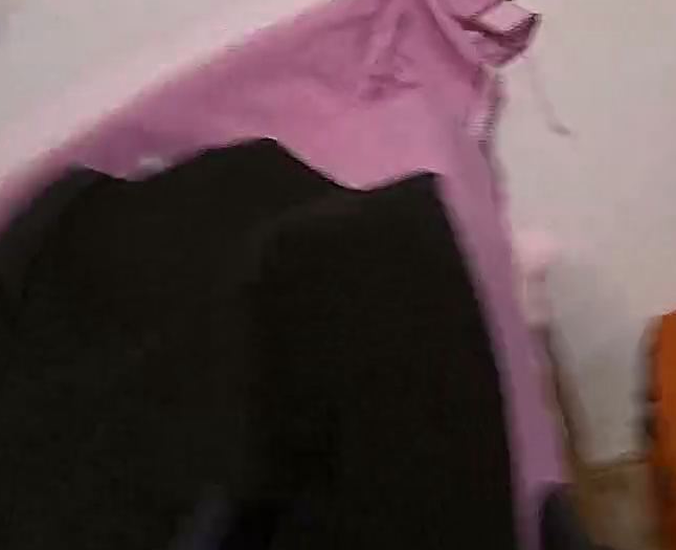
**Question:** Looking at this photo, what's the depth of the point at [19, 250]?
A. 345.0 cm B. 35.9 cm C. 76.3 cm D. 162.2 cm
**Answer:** B

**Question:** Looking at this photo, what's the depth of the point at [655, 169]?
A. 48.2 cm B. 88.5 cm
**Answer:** A

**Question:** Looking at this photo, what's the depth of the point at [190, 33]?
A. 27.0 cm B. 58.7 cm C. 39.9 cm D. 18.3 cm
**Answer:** C

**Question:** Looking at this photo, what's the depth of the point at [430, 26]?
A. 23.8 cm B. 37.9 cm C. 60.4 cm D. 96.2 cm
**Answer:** B

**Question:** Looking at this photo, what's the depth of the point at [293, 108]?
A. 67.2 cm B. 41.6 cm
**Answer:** B

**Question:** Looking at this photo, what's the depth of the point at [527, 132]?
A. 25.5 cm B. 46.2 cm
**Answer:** B

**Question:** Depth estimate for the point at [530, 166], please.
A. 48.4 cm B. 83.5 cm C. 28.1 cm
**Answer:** A

